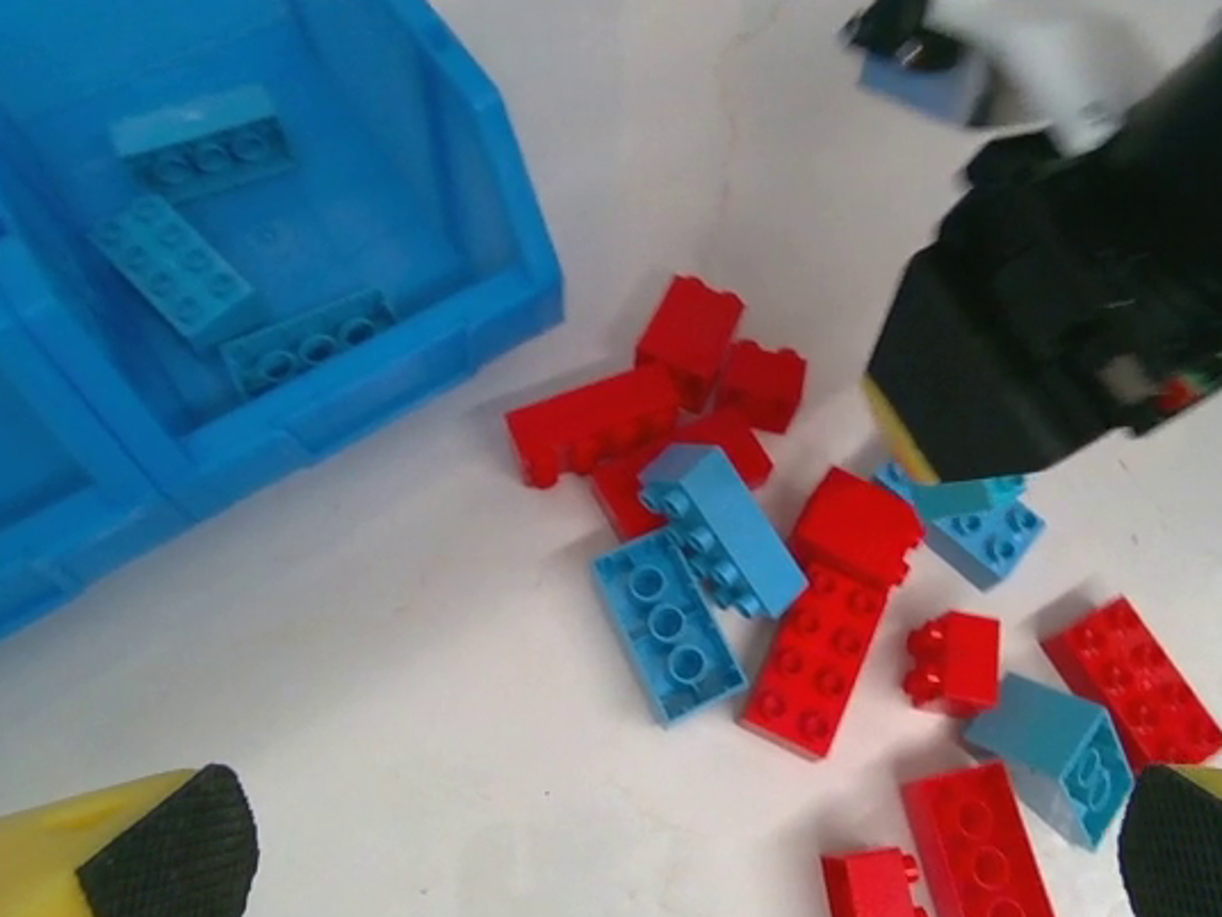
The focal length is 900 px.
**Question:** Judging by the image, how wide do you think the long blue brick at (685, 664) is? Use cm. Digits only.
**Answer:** 3.3

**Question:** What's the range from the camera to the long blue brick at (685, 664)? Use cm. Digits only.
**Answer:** 32.0

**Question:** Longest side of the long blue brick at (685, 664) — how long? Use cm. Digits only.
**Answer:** 6.4

